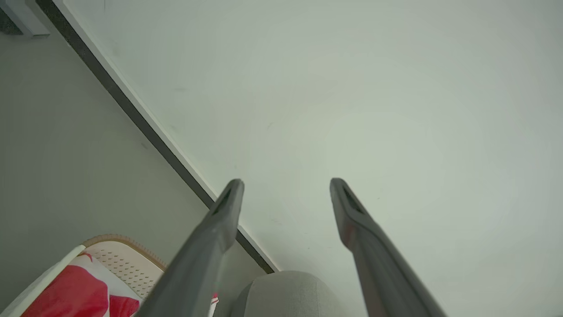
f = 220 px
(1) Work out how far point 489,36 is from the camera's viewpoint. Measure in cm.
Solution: 49.7 cm
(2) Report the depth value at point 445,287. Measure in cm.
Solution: 101.8 cm
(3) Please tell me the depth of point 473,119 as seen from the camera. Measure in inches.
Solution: 23.9 in
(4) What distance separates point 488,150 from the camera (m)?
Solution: 0.650 m
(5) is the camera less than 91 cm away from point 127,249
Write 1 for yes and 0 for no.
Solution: 1
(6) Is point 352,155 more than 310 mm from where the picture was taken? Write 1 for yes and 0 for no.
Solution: 1
